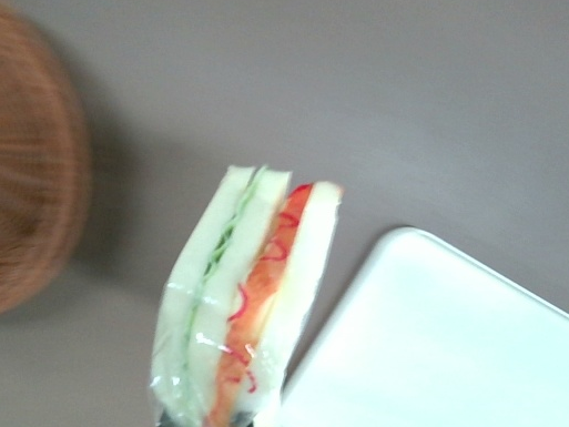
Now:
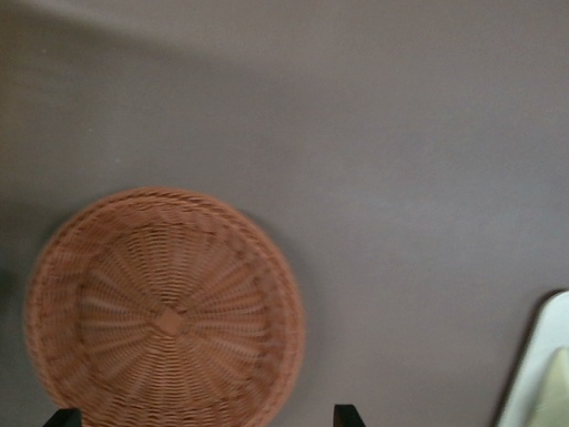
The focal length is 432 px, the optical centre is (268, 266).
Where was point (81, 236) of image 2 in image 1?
out of view
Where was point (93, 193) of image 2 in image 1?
out of view
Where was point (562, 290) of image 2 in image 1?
[404, 228]
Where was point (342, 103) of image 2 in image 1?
out of view
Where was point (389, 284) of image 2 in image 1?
[208, 174]
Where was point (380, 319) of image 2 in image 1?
[191, 215]
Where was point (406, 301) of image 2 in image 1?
hidden
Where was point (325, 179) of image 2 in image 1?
[149, 15]
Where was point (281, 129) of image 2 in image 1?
out of view
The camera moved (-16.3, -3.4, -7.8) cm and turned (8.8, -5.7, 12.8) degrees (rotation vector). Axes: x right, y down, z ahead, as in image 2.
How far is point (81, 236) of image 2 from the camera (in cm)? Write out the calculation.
In image 1: out of view, so can't triangulate
Depth ≈ 44.4 cm
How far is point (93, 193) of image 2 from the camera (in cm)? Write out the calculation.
In image 1: out of view, so can't triangulate
Depth ≈ 48.4 cm
